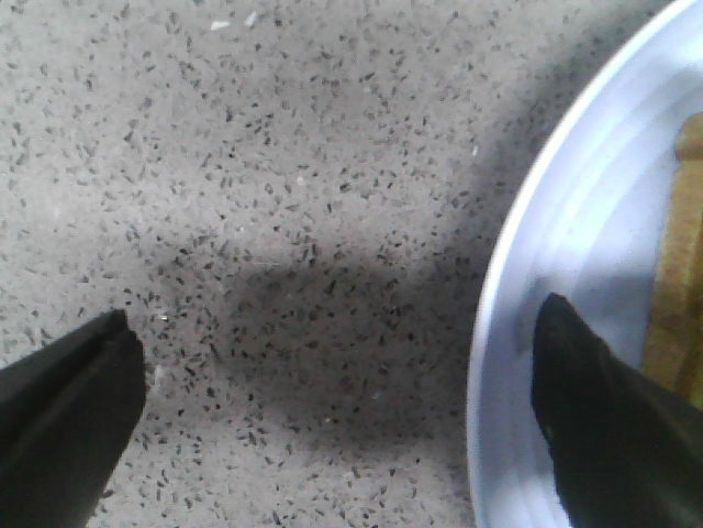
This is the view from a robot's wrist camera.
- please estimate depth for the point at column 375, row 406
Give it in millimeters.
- 144 millimetres
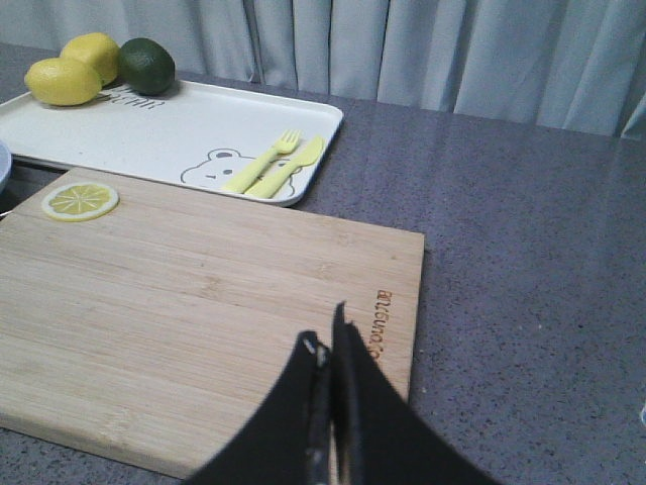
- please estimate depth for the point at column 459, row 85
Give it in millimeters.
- 709 millimetres
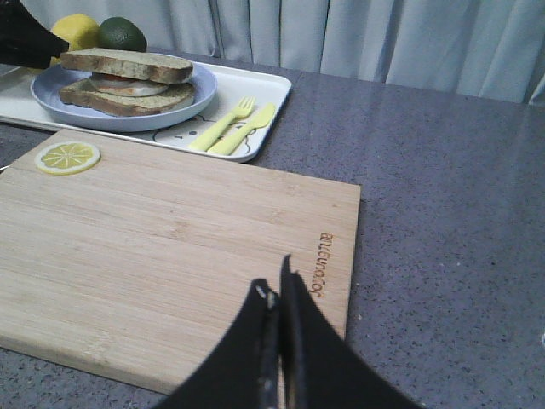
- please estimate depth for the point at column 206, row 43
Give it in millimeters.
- 745 millimetres
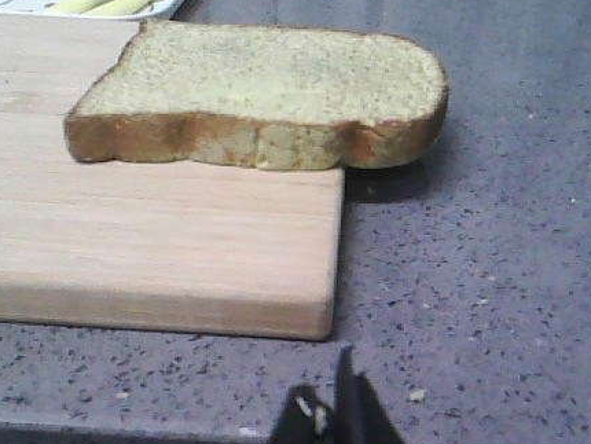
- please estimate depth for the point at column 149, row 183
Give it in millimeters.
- 246 millimetres
